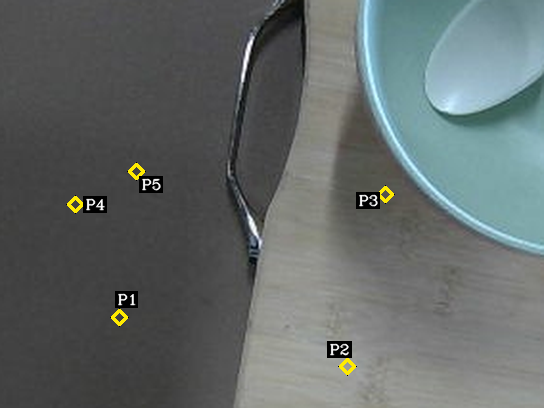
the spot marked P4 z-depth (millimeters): 347
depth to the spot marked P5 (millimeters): 346
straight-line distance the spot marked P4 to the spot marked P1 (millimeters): 46
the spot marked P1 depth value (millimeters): 344
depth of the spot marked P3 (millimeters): 328
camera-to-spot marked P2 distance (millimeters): 328
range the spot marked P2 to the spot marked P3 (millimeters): 66
